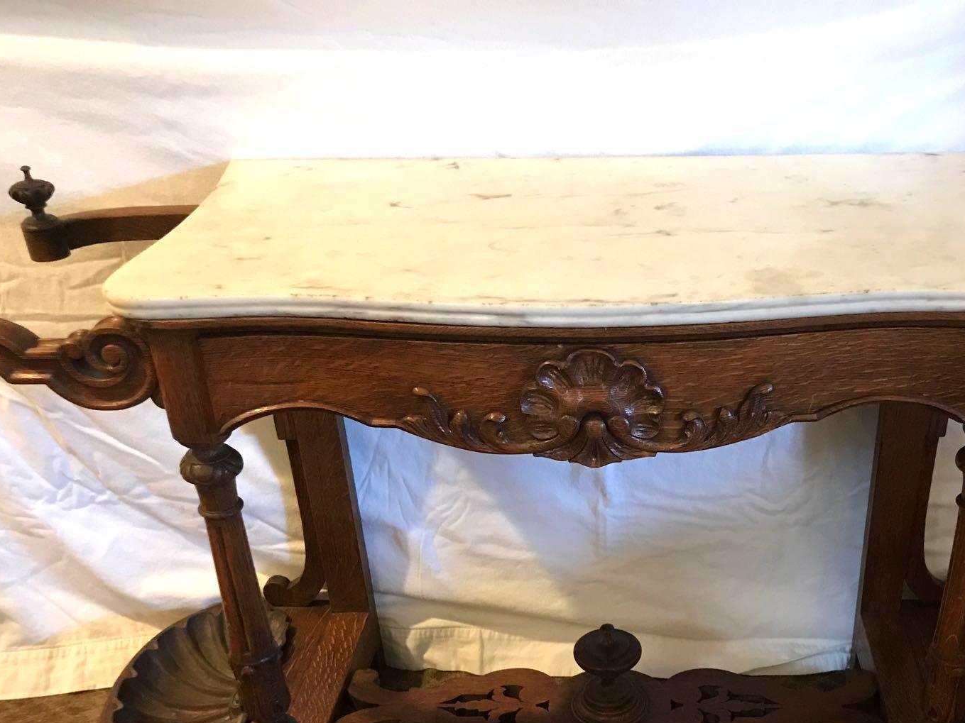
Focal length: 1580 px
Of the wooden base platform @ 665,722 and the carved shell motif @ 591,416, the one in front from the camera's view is the carved shell motif.
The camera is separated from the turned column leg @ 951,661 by 6 ft.
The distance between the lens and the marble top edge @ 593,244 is 6 ft.
